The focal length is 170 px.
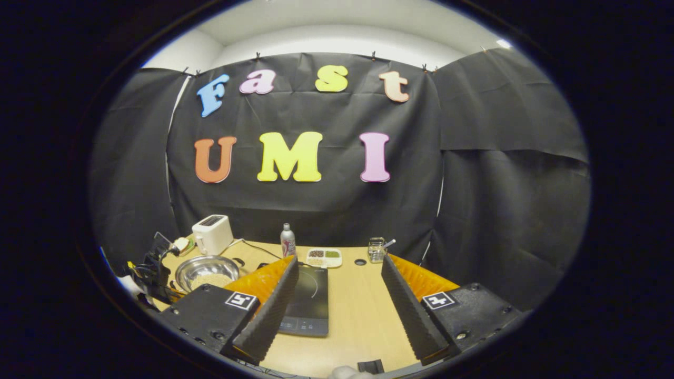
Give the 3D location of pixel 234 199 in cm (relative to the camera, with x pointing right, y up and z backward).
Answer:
(-54.8, -4.1, -79.0)

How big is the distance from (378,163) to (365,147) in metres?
0.110

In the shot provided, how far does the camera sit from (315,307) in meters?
0.354

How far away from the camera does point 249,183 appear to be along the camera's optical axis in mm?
793

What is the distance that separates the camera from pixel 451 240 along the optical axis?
0.688m

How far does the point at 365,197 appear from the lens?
2.751ft

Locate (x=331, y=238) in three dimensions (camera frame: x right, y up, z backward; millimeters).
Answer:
(-27, -272, -865)

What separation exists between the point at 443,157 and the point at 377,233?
0.605m

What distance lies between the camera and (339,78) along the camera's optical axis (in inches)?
30.04

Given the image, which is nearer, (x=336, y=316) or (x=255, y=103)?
(x=336, y=316)

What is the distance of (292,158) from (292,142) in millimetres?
93

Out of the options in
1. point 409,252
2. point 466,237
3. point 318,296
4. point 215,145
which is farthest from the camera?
point 409,252

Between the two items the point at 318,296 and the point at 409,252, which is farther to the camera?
the point at 409,252

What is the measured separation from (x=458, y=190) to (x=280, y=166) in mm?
899

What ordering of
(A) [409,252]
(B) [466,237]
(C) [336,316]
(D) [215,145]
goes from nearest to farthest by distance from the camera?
(C) [336,316], (B) [466,237], (D) [215,145], (A) [409,252]

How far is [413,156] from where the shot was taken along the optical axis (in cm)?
81.4

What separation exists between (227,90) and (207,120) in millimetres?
244

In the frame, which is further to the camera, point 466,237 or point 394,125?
point 394,125

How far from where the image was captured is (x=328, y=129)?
803mm

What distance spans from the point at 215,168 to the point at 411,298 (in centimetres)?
101.0

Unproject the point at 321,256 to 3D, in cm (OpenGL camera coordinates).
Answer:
(-6.4, -30.5, -67.4)

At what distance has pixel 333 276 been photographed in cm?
54.5

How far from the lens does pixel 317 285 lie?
17.99 inches
